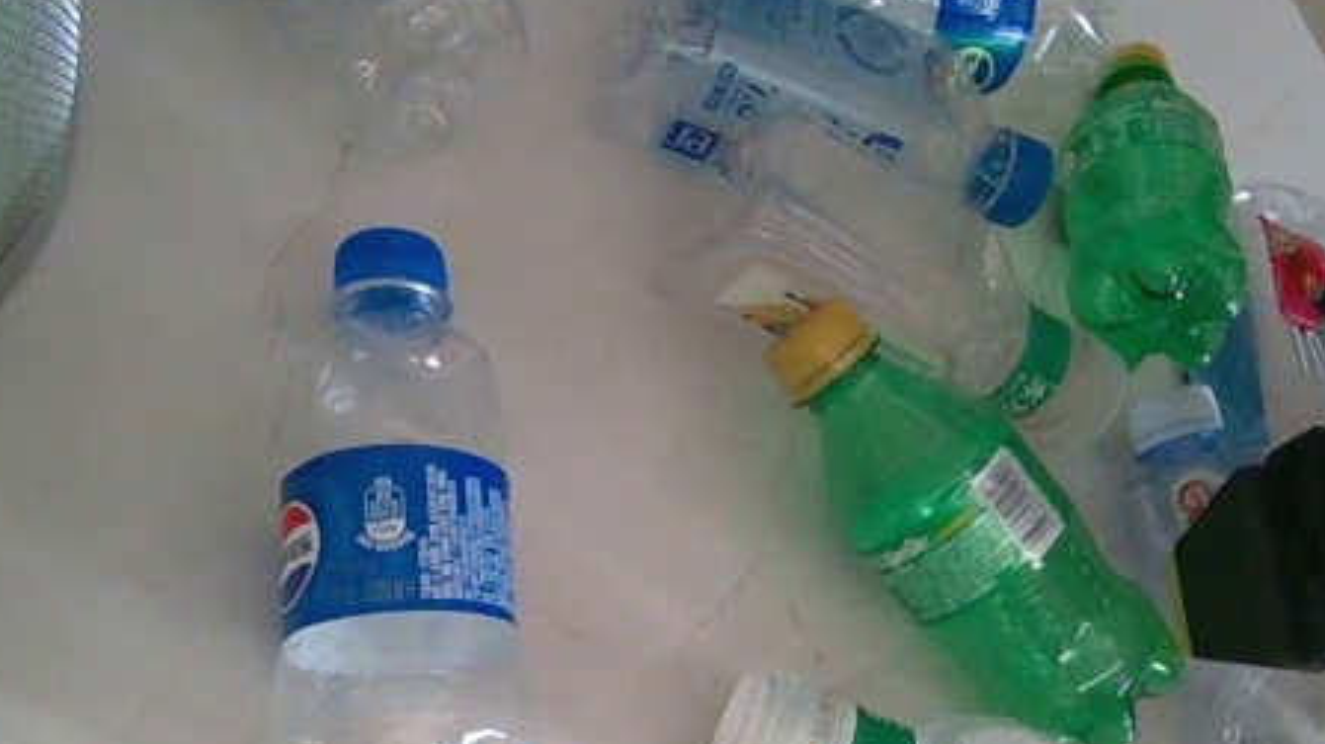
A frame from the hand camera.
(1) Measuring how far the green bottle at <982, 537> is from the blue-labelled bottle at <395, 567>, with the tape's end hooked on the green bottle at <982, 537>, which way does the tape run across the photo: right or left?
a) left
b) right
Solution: a)
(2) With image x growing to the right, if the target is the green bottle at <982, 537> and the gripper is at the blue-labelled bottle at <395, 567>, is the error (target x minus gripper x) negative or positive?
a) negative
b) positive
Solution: b)
